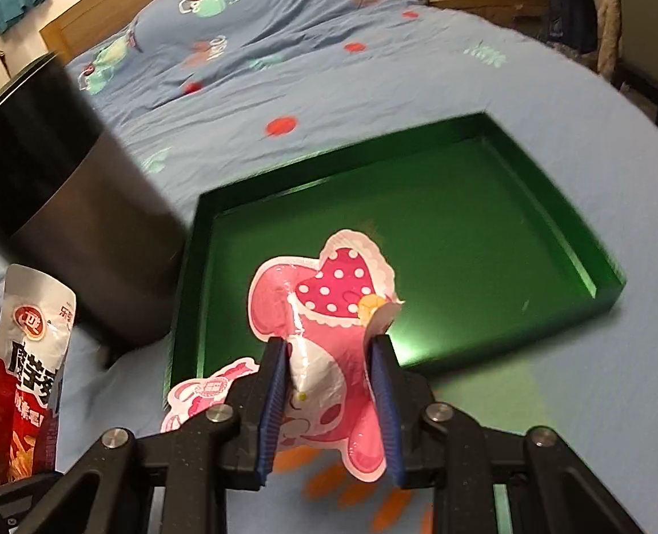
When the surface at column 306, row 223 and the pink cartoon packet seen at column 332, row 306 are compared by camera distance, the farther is the surface at column 306, row 223.
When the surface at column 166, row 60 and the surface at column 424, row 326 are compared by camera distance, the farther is the surface at column 166, row 60.
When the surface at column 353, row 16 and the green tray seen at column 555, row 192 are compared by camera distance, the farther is the surface at column 353, row 16.
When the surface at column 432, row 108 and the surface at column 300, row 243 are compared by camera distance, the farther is the surface at column 432, row 108.
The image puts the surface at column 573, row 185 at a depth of 24 centimeters.
